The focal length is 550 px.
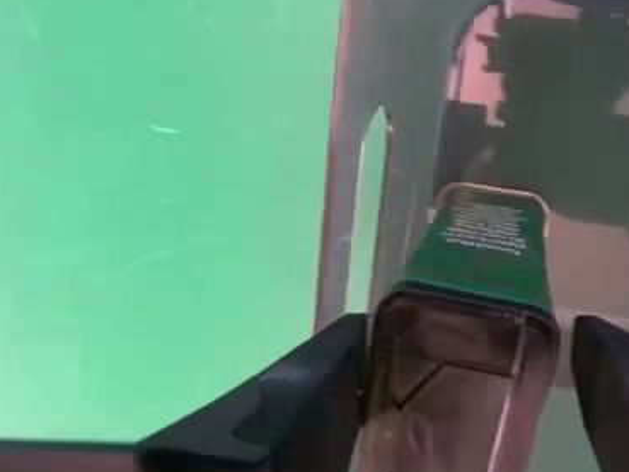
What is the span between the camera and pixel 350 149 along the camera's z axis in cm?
17.4

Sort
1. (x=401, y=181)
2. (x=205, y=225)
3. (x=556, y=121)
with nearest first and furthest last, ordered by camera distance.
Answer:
(x=556, y=121) → (x=401, y=181) → (x=205, y=225)

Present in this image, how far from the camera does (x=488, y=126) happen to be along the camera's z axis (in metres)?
0.157

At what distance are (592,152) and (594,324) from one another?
77 millimetres

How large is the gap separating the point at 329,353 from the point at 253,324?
0.122 m

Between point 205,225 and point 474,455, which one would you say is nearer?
point 474,455

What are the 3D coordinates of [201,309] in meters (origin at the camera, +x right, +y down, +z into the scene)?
(-0.040, 0.027, 0.212)

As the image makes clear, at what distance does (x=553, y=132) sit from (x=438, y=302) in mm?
92

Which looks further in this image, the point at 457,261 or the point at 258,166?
the point at 258,166

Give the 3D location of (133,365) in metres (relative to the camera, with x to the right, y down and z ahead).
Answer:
(-0.070, 0.051, 0.232)

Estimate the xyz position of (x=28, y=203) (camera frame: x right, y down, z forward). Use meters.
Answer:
(-0.103, -0.012, 0.223)

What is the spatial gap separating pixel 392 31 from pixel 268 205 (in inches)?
2.71

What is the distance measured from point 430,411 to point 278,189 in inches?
4.39

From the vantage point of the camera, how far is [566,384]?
0.173 m

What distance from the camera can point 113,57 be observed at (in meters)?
0.192

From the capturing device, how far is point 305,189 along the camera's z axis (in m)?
0.184

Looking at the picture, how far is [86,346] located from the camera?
23.6 cm

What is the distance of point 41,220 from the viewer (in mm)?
223

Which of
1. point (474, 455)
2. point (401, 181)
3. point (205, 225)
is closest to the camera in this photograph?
point (474, 455)

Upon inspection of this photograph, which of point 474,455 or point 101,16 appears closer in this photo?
point 474,455

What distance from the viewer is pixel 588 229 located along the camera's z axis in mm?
156

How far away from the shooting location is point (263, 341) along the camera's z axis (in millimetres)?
208
